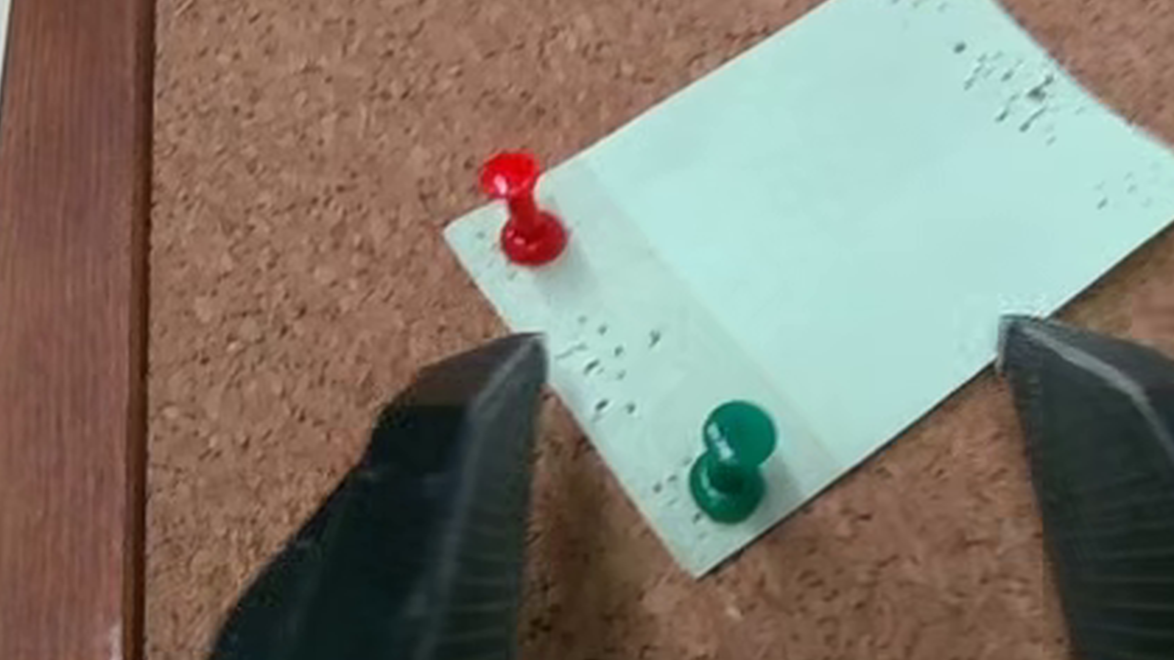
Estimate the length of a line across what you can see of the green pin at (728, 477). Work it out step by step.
Physical size ≈ 1.2 cm
Opposite edges: (715, 522), (750, 404)
Size in pixels = √((750 − 715)² + (522 − 404)²) = 123 px
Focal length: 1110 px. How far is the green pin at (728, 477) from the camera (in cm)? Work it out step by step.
Depth = focal length × physical size ÷ size in pixels = 1110 × 1.2 ÷ 123 = 10.8 cm
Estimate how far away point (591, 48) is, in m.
0.144
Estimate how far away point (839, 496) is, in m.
0.112
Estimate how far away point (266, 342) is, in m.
0.121
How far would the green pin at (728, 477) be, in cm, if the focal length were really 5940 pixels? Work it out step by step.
Depth = focal length × physical size ÷ size in pixels = 5940 × 1.2 ÷ 123 = 58.0 cm
